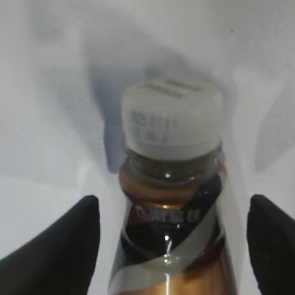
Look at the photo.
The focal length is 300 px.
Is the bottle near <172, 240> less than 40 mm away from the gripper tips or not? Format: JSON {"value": true}
